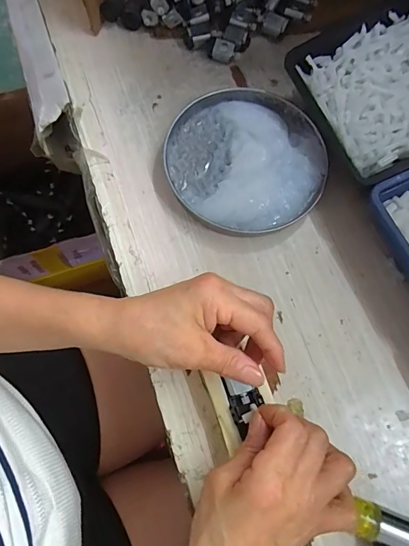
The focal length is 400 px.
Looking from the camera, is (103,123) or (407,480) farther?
(103,123)

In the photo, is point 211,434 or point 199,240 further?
point 199,240

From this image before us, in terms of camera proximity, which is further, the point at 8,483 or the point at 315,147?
the point at 315,147

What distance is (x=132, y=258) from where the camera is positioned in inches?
13.47

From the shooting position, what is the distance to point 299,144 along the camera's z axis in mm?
369

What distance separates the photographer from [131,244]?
0.345 meters

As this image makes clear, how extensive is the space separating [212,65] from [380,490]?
1.341 ft

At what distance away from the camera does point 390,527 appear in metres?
0.279

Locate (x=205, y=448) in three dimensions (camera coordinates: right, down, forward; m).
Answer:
(0.001, 0.133, 0.302)

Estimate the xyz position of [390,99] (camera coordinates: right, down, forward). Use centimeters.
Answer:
(15.8, -14.8, 34.2)

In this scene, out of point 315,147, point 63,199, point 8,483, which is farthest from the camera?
point 63,199

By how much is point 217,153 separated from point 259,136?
0.040 m

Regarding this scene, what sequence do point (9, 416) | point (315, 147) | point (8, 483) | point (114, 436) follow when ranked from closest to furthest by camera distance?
point (8, 483) → point (9, 416) → point (315, 147) → point (114, 436)

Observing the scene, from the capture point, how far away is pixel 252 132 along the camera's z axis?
36.5 cm

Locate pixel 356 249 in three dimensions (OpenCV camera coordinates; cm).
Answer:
(13.8, -2.1, 36.4)

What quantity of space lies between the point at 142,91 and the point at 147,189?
0.108m

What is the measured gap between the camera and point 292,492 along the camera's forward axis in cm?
22.8

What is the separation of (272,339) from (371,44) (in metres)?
0.277

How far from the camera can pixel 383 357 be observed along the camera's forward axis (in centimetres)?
33.5

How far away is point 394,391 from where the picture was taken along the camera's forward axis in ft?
1.076

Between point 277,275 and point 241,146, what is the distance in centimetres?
12.2

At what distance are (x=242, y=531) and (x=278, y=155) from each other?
0.287 meters

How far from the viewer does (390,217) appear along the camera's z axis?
12.52 inches
